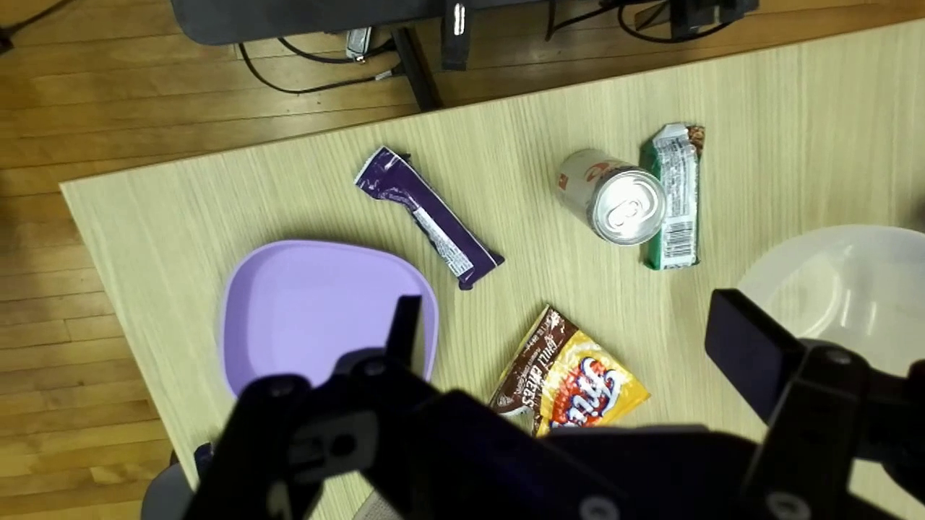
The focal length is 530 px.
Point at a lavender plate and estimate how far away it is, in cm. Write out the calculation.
Location: (311, 310)
Endpoints: (220, 322), (437, 302)
Apparent span = √((437 − 220)² + (322 − 302)²) = 218 px
Physical span ≈ 18.6 cm
Depth = focal length × physical span / apparent span = 530 × 18.6 / 218 = 45.2 cm
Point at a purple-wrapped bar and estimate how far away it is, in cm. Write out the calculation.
Location: (433, 217)
Endpoints: (368, 159), (485, 275)
Apparent span = √((485 − 368)² + (275 − 159)²) = 165 px
Physical span ≈ 14.1 cm
Depth = focal length × physical span / apparent span = 530 × 14.1 / 165 = 45.3 cm
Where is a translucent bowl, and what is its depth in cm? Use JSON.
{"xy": [830, 282], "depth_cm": 51.4}
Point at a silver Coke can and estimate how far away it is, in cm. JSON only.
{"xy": [627, 205], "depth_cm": 36.7}
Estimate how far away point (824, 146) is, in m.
0.472
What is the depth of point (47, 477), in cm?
137.1
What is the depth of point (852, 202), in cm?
49.2
